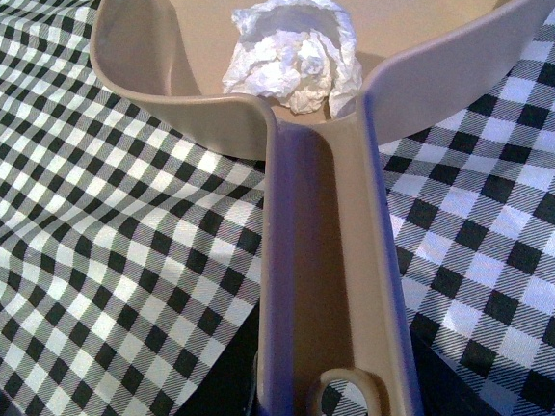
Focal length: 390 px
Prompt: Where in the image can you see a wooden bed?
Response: No wooden bed in view, so I can't say.

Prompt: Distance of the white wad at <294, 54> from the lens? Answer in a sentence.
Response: The range from the camera to the white wad at <294, 54> is 6.5in.

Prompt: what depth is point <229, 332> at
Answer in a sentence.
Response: From the lens, point <229, 332> is about 6.5in away.

